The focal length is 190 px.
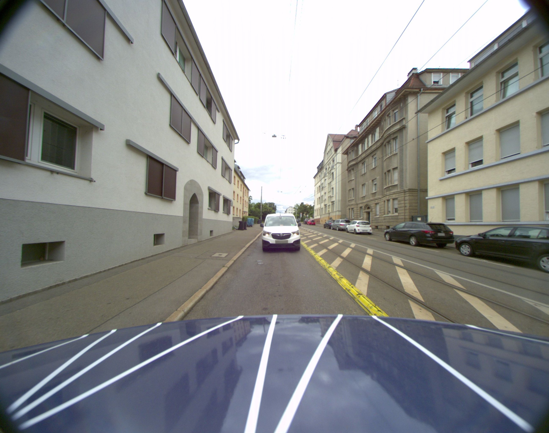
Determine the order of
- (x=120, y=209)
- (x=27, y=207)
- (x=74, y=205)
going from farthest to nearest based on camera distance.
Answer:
1. (x=120, y=209)
2. (x=74, y=205)
3. (x=27, y=207)

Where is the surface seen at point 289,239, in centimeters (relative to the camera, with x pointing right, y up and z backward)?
(65, -96, -891)

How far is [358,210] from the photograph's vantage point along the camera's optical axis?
29.7 m

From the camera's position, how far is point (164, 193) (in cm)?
707

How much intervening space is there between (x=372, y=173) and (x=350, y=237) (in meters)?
13.1

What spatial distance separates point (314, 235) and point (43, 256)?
16.6m

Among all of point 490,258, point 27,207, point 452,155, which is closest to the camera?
point 27,207

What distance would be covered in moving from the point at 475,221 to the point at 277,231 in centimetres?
1263

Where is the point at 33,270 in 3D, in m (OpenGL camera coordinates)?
(-4.51, -0.97, -3.59)

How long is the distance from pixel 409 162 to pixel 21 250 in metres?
23.5

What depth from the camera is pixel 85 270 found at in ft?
14.0

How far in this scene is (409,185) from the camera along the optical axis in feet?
60.2

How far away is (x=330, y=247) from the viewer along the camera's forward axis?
36.0 feet

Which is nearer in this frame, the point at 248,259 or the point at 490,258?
the point at 248,259

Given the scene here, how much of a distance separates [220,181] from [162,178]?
24.5 feet

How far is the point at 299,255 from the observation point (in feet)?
28.0

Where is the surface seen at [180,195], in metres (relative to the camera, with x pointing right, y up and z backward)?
(-4.15, 1.02, -8.47)

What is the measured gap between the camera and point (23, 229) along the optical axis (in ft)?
10.6

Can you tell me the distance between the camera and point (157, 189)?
6.70 metres

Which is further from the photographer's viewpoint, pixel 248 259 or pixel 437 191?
pixel 437 191

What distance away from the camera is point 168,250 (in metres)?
7.51

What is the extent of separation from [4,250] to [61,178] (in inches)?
66.1

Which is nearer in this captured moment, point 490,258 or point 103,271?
point 103,271
